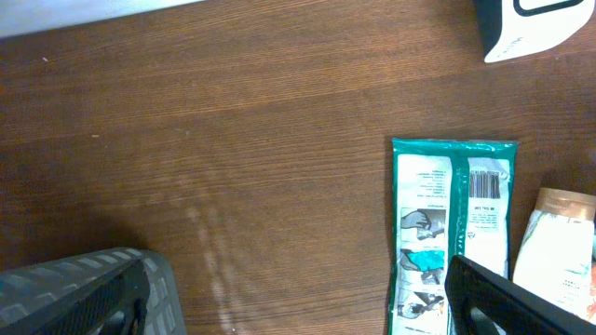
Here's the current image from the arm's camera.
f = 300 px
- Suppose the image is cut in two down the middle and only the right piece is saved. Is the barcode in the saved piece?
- yes
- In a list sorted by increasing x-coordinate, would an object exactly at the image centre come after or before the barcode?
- before
